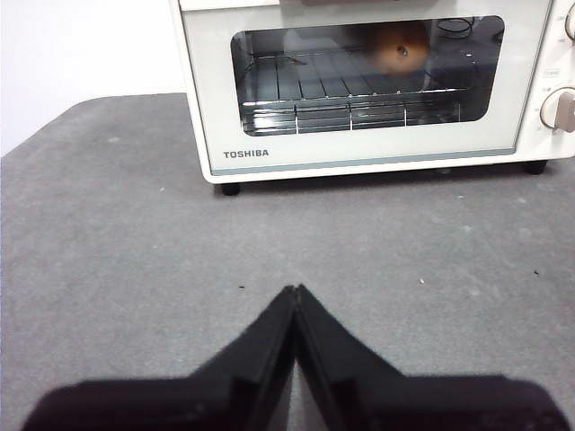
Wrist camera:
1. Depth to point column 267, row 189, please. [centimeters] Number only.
42.4
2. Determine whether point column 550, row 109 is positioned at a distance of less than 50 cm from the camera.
yes
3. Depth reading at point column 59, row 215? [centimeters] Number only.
40.3
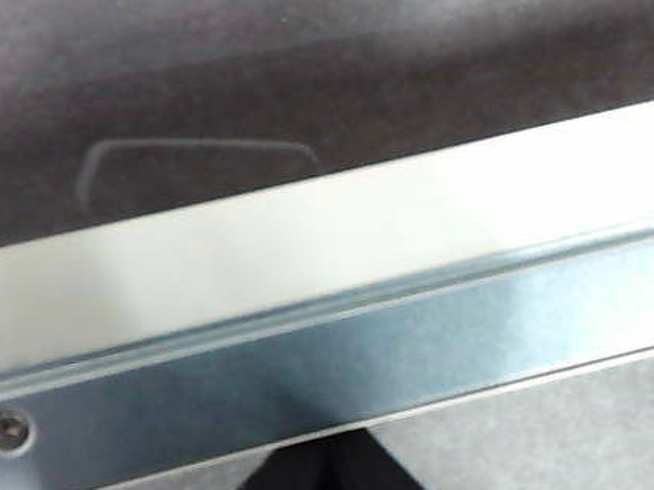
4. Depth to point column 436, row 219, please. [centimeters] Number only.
11.9
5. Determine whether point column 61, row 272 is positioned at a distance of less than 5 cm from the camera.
no
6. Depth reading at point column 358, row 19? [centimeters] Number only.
16.0
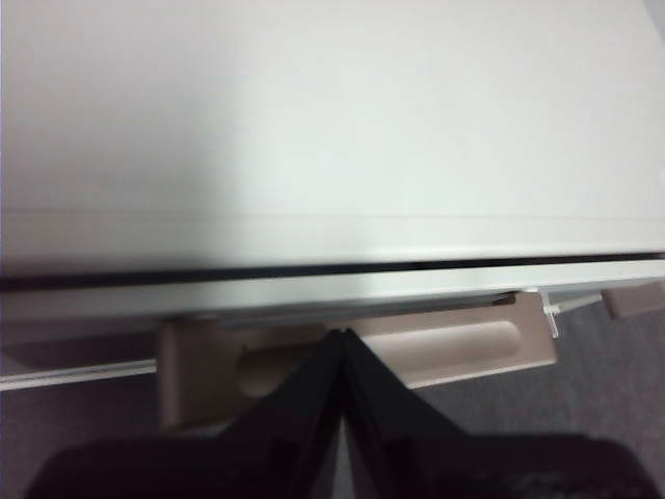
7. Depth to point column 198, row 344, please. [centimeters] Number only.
11.8
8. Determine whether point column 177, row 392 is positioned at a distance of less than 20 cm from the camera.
yes
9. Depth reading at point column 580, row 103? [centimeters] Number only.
19.6
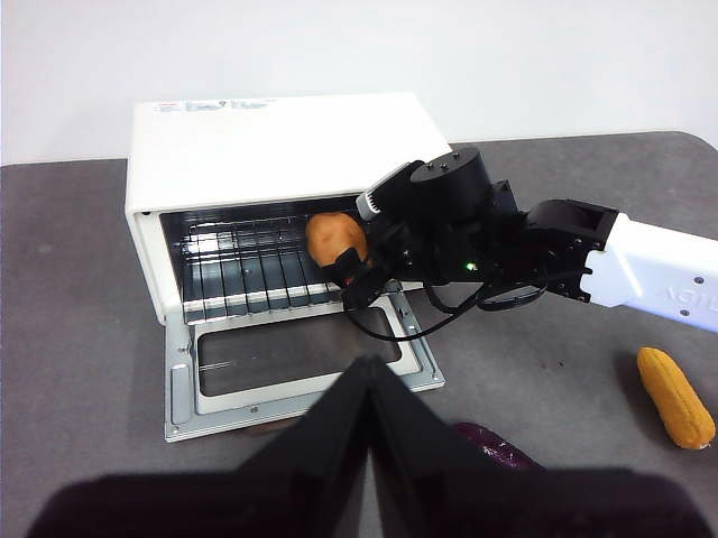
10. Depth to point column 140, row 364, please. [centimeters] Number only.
59.2
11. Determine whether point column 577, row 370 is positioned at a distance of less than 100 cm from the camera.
yes
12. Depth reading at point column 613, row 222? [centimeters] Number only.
37.1
